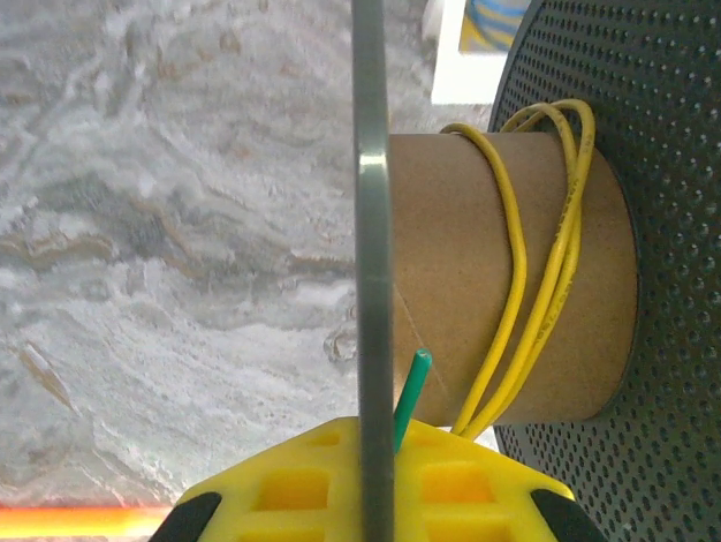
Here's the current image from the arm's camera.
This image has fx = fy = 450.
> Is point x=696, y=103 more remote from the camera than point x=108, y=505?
No
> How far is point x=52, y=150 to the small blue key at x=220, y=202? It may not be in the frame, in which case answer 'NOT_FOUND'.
NOT_FOUND
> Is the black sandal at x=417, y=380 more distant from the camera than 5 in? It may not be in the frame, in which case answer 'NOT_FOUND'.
NOT_FOUND
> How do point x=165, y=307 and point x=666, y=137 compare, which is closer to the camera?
Point x=666, y=137
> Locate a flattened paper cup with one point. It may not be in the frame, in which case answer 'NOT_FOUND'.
NOT_FOUND
